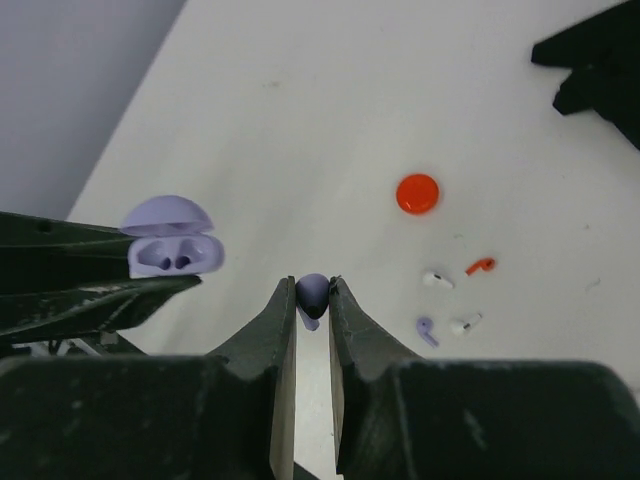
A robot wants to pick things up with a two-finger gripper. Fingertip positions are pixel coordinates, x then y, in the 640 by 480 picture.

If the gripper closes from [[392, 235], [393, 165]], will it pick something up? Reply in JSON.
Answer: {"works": false, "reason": "slips"}

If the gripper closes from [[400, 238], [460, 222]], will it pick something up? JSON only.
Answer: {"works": false, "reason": "misses"}

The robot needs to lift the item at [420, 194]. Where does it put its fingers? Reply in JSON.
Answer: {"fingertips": [[390, 205], [447, 188]]}

